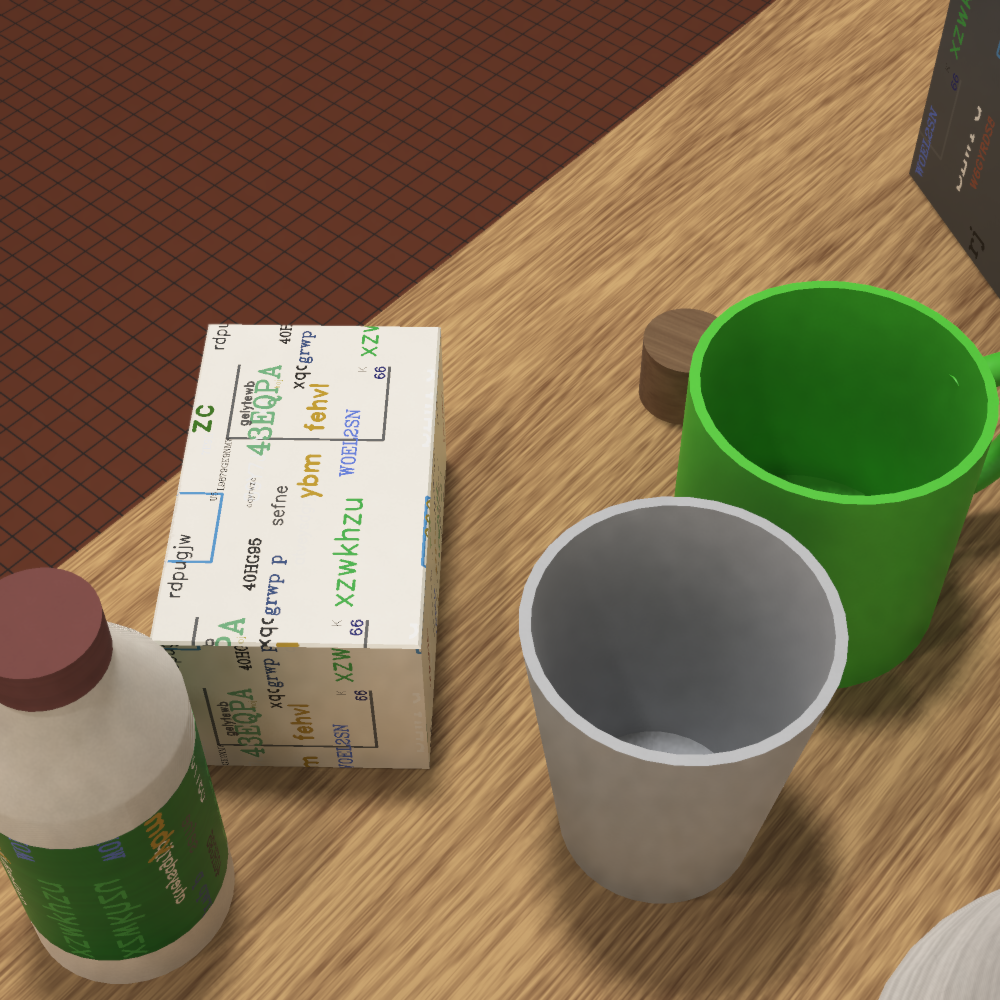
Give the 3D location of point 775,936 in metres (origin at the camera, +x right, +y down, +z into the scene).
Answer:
(0.075, 0.119, 0.456)

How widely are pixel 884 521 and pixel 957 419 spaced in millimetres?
63

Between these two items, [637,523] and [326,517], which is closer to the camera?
[637,523]

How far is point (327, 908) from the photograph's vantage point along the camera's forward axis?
461 mm

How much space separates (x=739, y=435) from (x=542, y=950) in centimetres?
17.6

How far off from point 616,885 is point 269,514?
0.462ft

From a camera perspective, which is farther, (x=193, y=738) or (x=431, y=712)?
(x=431, y=712)

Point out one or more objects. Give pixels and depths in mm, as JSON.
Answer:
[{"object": "bottle", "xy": [103, 788], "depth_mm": 379}, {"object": "box", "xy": [310, 546], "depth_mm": 461}]

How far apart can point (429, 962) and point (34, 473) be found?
1.249 meters

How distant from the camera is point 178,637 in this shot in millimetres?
442

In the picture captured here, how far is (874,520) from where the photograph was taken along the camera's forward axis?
1.453 ft

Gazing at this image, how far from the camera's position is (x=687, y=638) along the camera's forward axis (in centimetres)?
46.3

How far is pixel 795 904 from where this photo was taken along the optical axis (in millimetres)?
462

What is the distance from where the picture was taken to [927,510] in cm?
44.7

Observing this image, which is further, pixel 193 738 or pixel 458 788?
pixel 458 788

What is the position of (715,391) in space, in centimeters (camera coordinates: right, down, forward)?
(6.5, -3.3, 50.3)

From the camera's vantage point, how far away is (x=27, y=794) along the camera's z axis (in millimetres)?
377

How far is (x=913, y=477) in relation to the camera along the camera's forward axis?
1.723ft
